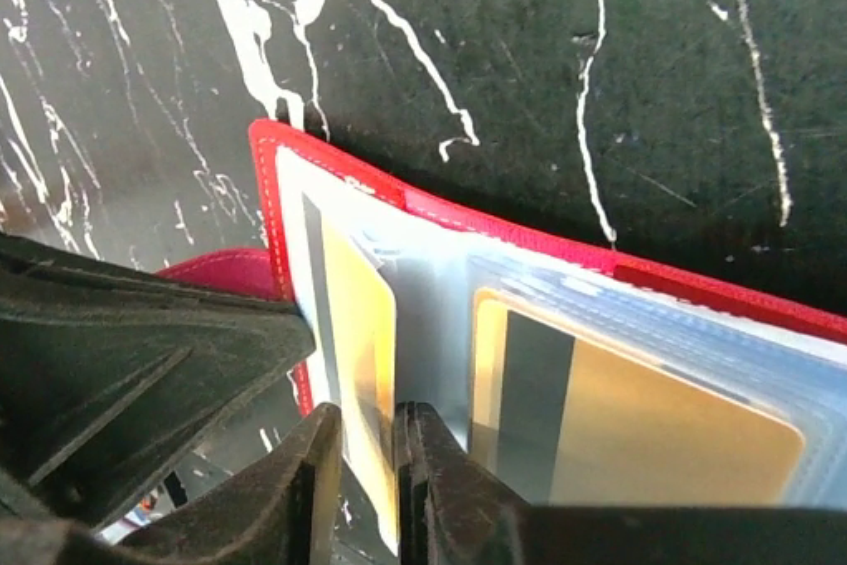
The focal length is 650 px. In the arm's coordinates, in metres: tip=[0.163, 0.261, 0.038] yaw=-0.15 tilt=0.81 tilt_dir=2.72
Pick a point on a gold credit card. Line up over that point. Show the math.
Gold credit card: pixel (360, 327)
Going straight down, the gripper lands at: (402, 389)
Gap right in the image ≈ -0.016 m
Gap up in the image ≈ 0.009 m
Image right, in the arm's axes = (cos(yaw), sin(yaw)) = (cos(-0.15), sin(-0.15)) = (0.989, -0.149)
Image up, in the arm's axes = (-sin(yaw), cos(yaw)) = (0.149, 0.989)
Move = gap right × image right + gap up × image up = -0.016 × (0.989, -0.149) + 0.009 × (0.149, 0.989) = (-0.014, 0.011) m
Goal = tip + move = (0.163, 0.261) + (-0.014, 0.011) = (0.149, 0.272) m
Distance to move = √((-0.014)² + 0.011²) = 0.018 m
Lined up before moving (within 0.02 m)? 0.018 < 0.02, so yes
